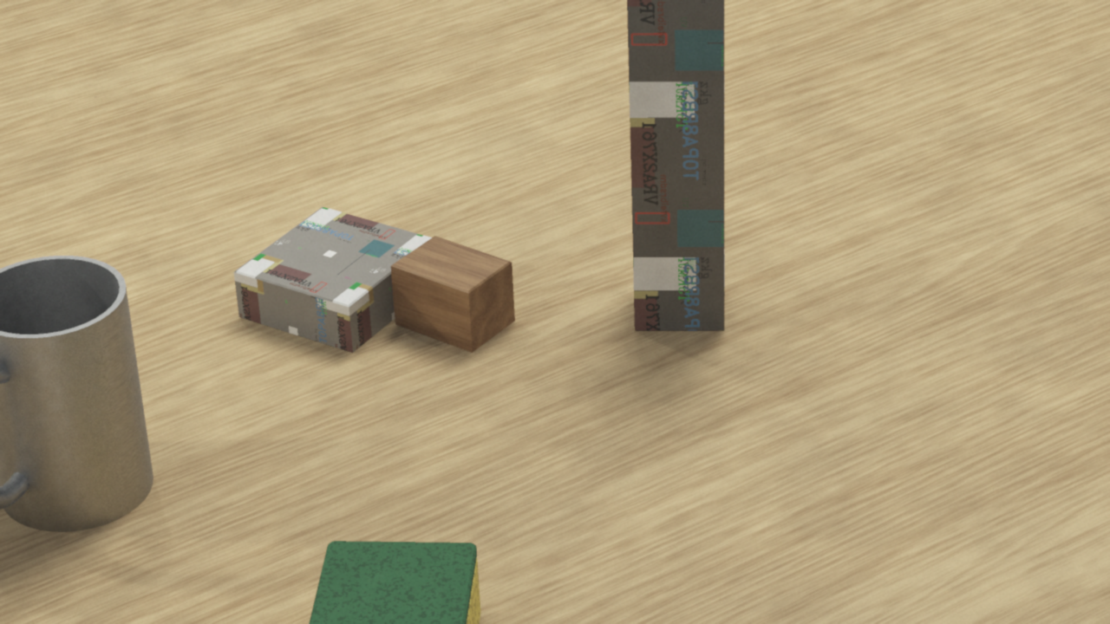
So is the block at (453,293) further from the camera than 2 m, would you say?

No.

Which is closest to the camera between the spot at (316,425) and the spot at (625,159)?

The spot at (316,425).

distance camera the box at (326,279)
A rough figure will do.

1.4 m.

Work out how far the spot at (1,494) is from the camera's viewpoint. A rough figure will do.

1.2 m.

What's the distance between the box at (326,279) and the spot at (1,494)? A rough figure will do.

0.2 m.

What depth does the camera see the spot at (122,304) at? A rough figure will do.

1.2 m.

